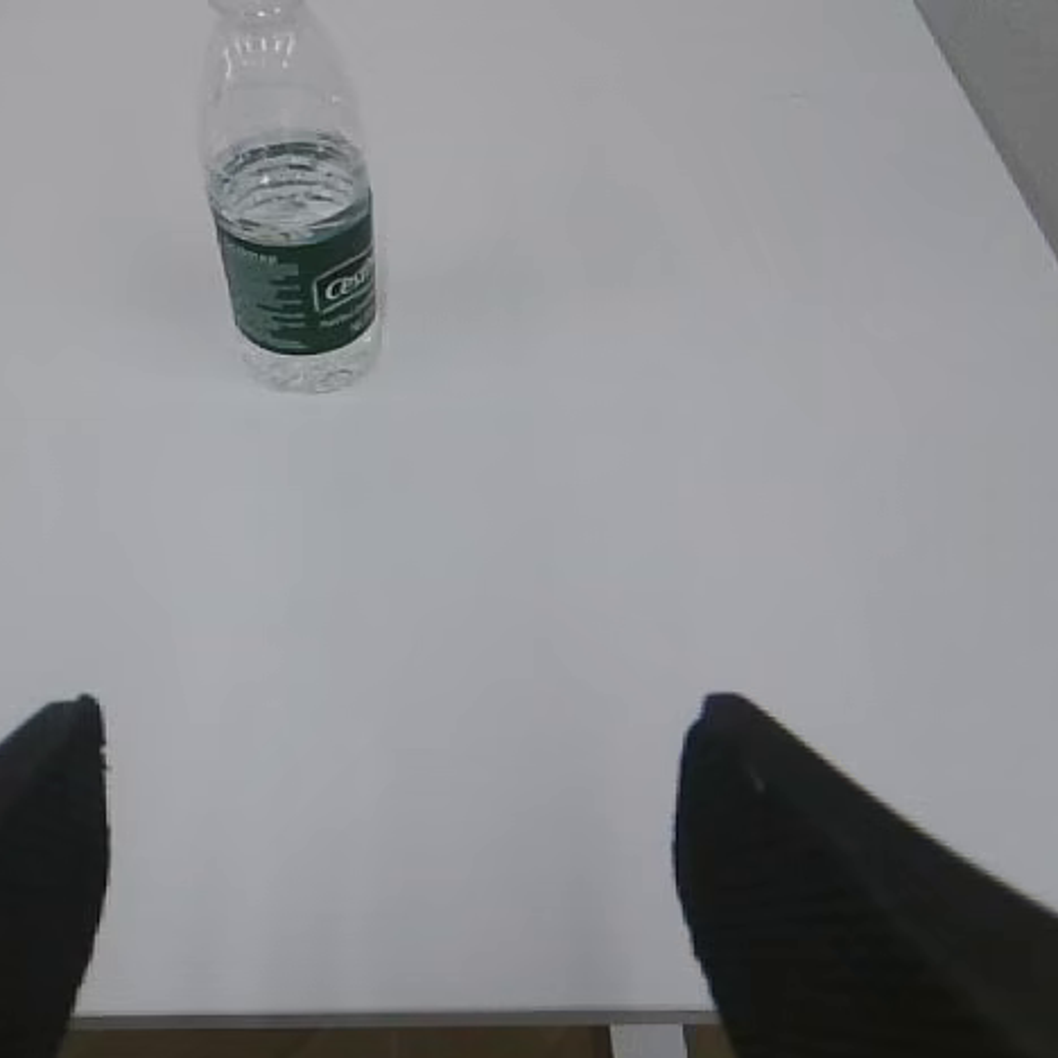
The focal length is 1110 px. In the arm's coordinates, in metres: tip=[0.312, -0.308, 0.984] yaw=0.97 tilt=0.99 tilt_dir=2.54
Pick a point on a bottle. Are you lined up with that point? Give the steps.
Bottle: pixel (295, 209)
Spot straight below the gripper: (368, 1028)
Error right in the picture ≈ -0.024 m
Error up in the picture ≈ 0.251 m
Picture right, in the arm's axes = (cos(yaw), sin(yaw)) = (cos(0.97), sin(0.97)) = (0.565, 0.825)
Picture up, in the arm's axes = (-sin(yaw), cos(yaw)) = (-0.825, 0.565)
Move = error right * picture right + error up * picture up = -0.024 * (0.565, 0.825) + 0.251 * (-0.825, 0.565) = (-0.221, 0.122) m
Goal = tip + move = (0.312, -0.308) + (-0.221, 0.122) = (0.091, -0.186) m
Distance to move = sqrt((-0.221)^2 + 0.122^2) = 0.252 m
Lined up (within 0.02 m)? 0.252 >= 0.02, so no
